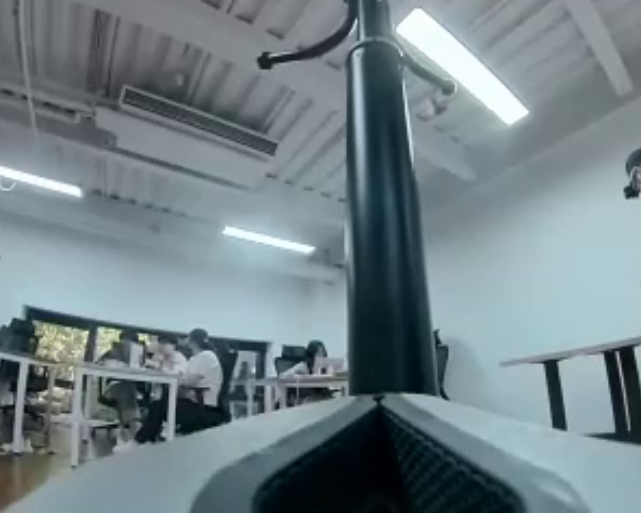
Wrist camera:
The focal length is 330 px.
How far into the scene is the point at x=100, y=247, counting from the camera?

The distance from the camera to the point at x=100, y=247 comes out to 4.42 m.

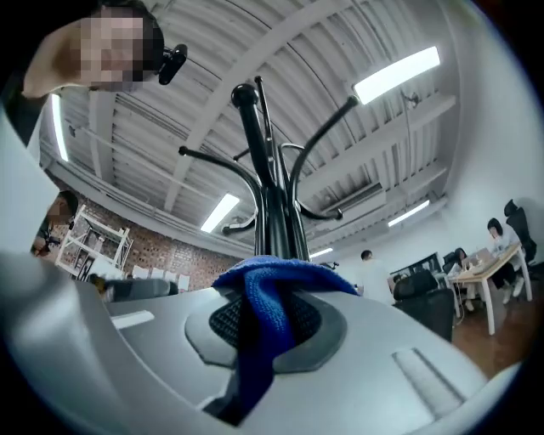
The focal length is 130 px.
How far into the scene is the point at x=218, y=241, counting from the camera?

The distance from the camera to the point at x=218, y=241 comes out to 3.07 m.

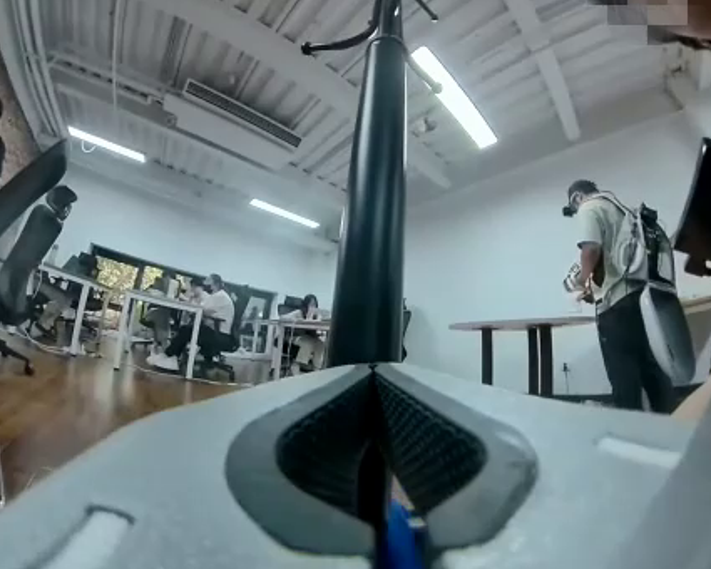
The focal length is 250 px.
How far into the scene is the point at x=566, y=241, counting from the camera?

The distance from the camera to the point at x=566, y=241 comes out to 2.02 m.

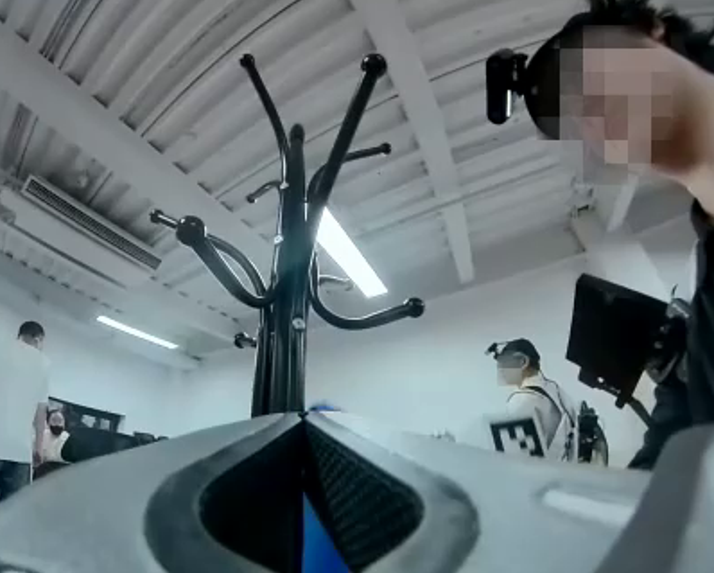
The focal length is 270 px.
How far into the scene is the point at x=124, y=387, counting from the camera?

The distance from the camera to the point at x=124, y=387 comes out to 3.46 m.

